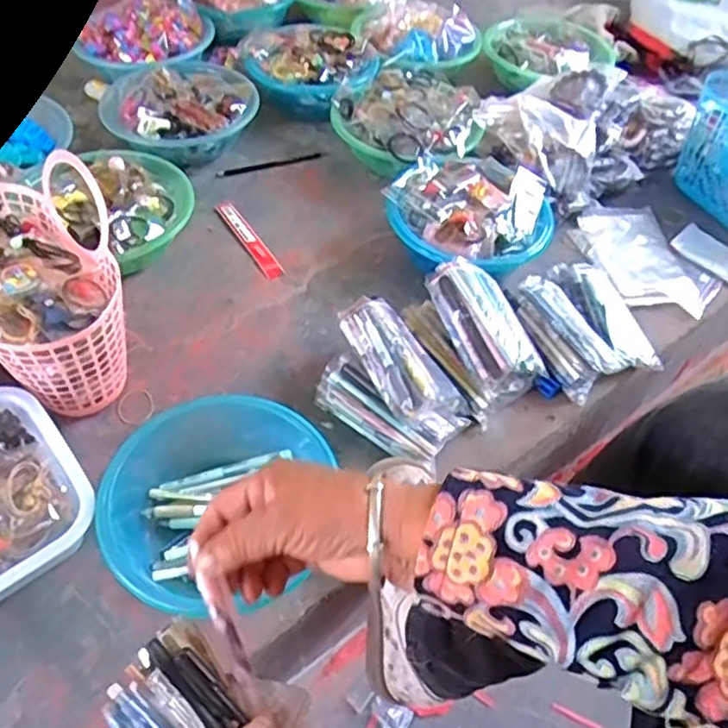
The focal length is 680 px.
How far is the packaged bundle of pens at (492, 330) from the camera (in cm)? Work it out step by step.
Endpoints: (443, 263), (520, 394)
Actual size ≈ 18.3 cm
Size in the image = √((520 − 443)² + (394 − 263)²) = 152 px
Distance from the camera = focal length × actual size / size in the image = 680 × 18.3 / 152 = 81.9 cm
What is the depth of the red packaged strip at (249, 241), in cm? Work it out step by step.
Endpoints: (222, 203), (278, 277)
Actual size ≈ 13.5 cm
Size in the image = √((278 − 222)² + (277 − 203)²) = 93 px
Distance from the camera = focal length × actual size / size in the image = 680 × 13.5 / 93 = 98.7 cm
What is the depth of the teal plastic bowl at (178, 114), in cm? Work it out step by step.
Endpoints: (97, 110), (259, 110)
Actual size ≈ 26.4 cm
Size in the image = 259 − 97 = 162 px
Distance from the camera = focal length × actual size / size in the image = 680 × 26.4 / 162 = 110.8 cm
